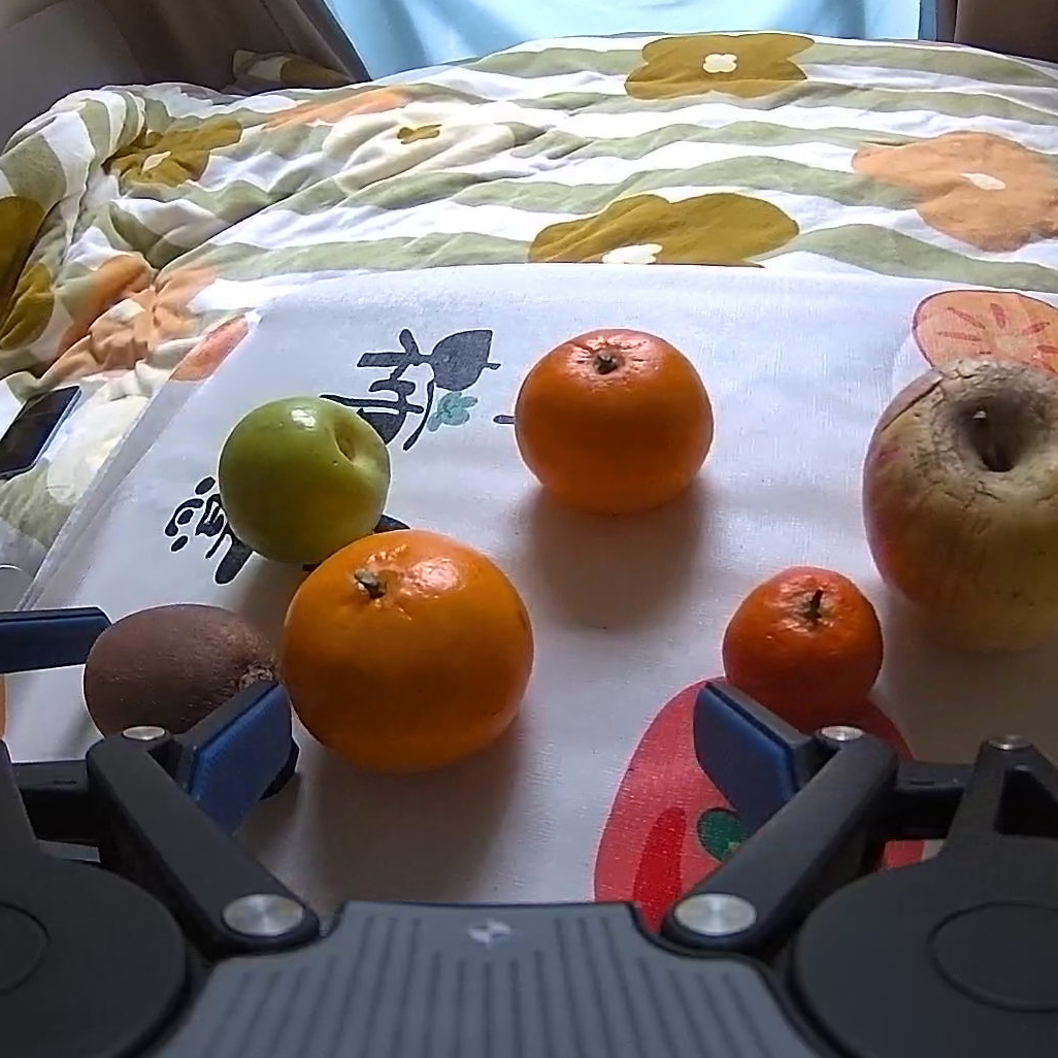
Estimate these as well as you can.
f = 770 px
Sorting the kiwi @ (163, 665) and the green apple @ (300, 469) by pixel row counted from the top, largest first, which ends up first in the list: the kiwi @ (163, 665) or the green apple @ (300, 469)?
the kiwi

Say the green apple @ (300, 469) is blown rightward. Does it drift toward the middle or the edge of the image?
the middle

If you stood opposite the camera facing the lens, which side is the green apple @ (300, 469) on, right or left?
right

